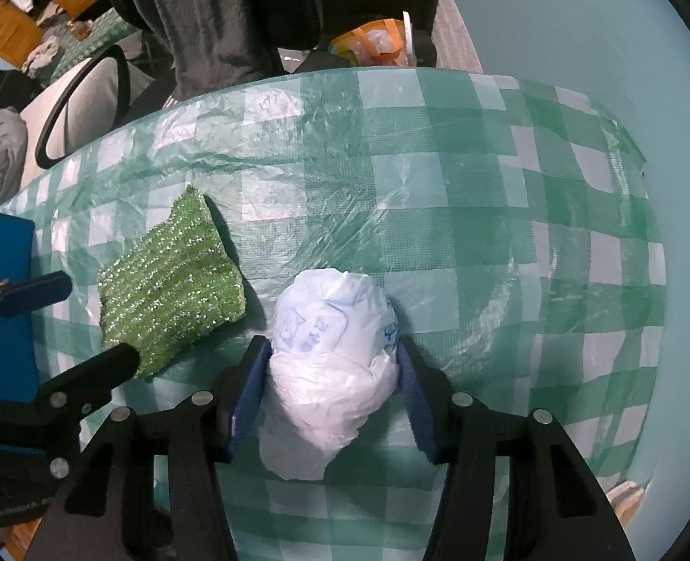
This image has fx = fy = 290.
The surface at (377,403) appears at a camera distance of 10 centimeters.
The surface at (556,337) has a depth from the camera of 13 centimeters.
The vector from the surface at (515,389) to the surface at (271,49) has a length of 50 centimeters.
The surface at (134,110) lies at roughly 41 centimeters from the camera.
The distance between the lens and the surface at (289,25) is 26 centimeters.
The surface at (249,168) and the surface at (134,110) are 56 centimeters apart.
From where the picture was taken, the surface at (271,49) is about 33 centimeters away.
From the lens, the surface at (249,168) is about 14 centimeters away.
